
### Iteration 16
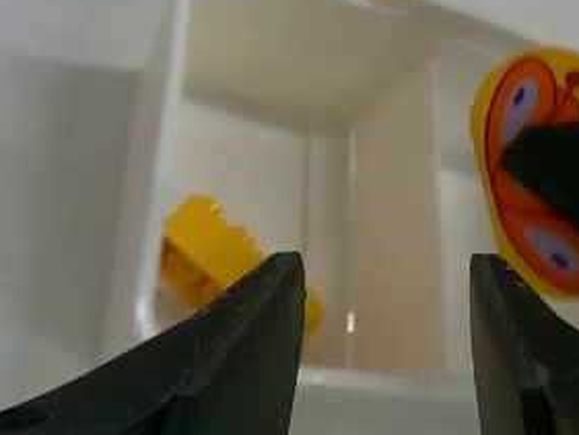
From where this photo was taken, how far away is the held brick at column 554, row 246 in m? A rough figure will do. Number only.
0.19
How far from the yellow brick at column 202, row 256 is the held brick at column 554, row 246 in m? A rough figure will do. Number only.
0.13
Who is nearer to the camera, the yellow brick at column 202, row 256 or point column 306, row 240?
yellow brick at column 202, row 256
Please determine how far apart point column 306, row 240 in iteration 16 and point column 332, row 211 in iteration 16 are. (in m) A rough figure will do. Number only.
0.02
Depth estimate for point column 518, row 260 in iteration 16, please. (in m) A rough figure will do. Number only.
0.19

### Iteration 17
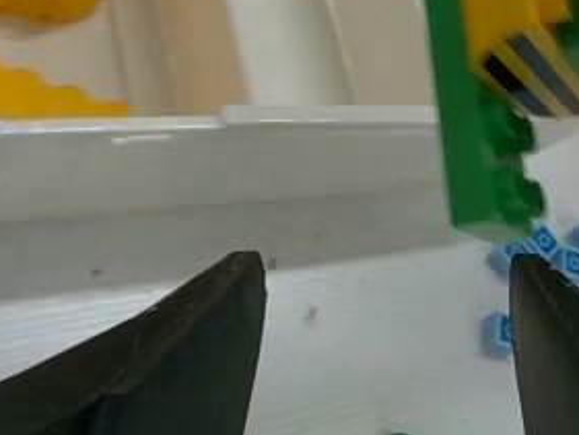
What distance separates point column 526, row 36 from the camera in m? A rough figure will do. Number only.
0.15
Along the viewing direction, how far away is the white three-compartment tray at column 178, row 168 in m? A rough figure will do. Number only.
0.28

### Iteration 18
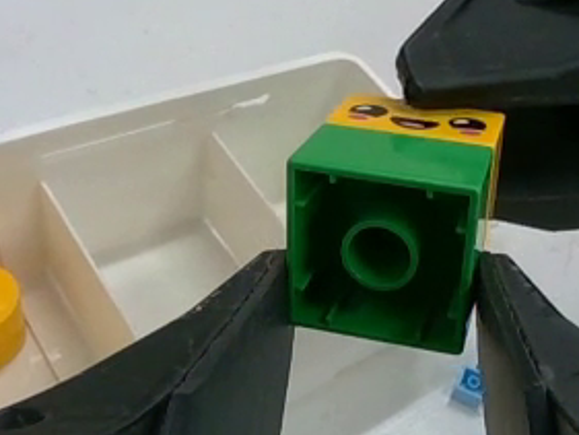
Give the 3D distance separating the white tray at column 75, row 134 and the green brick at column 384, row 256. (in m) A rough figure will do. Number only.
0.27
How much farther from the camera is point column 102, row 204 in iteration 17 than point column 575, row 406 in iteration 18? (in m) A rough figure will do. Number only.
0.23

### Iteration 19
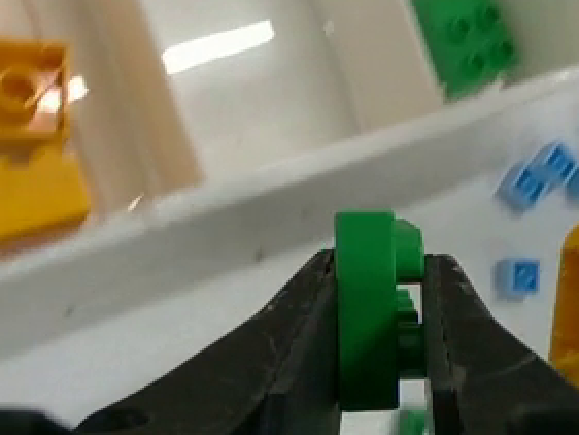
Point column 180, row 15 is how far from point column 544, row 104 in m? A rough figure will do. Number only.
0.17

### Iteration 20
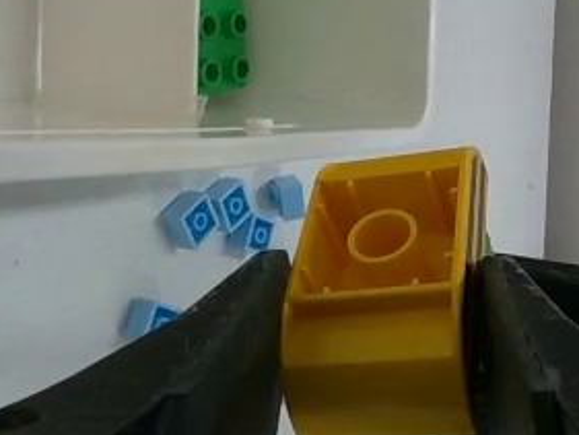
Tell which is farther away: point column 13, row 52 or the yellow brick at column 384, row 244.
point column 13, row 52
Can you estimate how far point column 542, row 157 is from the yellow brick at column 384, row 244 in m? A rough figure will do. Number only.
0.54

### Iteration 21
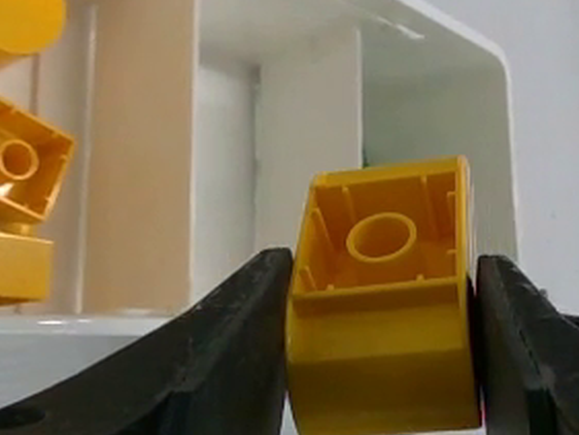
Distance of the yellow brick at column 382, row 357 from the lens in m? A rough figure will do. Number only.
0.13
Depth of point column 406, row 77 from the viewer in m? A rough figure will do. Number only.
0.41
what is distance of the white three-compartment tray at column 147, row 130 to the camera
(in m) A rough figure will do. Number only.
0.29
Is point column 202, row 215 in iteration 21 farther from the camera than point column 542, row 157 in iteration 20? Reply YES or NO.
NO
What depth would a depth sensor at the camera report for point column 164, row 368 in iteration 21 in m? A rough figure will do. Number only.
0.10
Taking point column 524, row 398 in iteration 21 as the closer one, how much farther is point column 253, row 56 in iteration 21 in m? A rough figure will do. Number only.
0.29
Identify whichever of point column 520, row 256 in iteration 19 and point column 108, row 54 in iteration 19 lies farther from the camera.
point column 520, row 256 in iteration 19
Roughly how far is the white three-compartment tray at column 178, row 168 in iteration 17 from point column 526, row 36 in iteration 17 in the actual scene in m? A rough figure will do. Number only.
0.15
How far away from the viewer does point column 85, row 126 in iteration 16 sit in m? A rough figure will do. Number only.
0.31
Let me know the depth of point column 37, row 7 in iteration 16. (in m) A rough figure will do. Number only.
0.32
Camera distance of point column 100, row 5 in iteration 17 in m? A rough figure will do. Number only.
0.35
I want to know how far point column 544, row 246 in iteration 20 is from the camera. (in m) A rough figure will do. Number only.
0.72
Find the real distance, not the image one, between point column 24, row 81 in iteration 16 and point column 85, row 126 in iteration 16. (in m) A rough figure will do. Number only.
0.03
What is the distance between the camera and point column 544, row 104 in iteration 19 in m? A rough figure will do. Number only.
0.37
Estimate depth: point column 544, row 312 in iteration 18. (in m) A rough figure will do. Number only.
0.11
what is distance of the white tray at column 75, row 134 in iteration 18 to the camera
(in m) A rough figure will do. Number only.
0.38
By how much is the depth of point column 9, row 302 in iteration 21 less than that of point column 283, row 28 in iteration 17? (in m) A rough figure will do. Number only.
0.11
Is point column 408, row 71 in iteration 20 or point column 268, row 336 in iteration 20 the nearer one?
point column 268, row 336 in iteration 20
